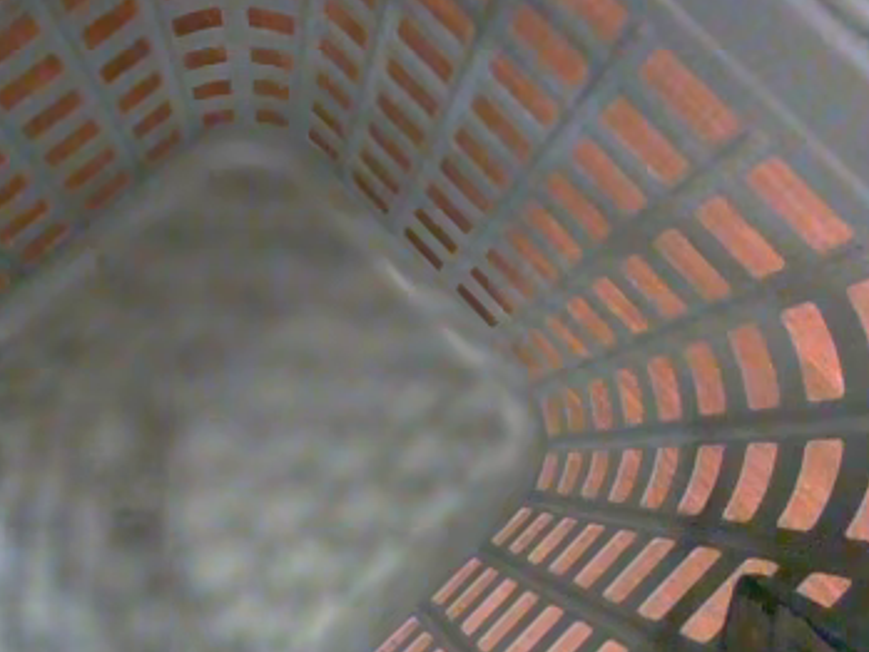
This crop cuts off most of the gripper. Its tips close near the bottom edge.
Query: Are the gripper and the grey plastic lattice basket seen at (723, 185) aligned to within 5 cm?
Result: No.
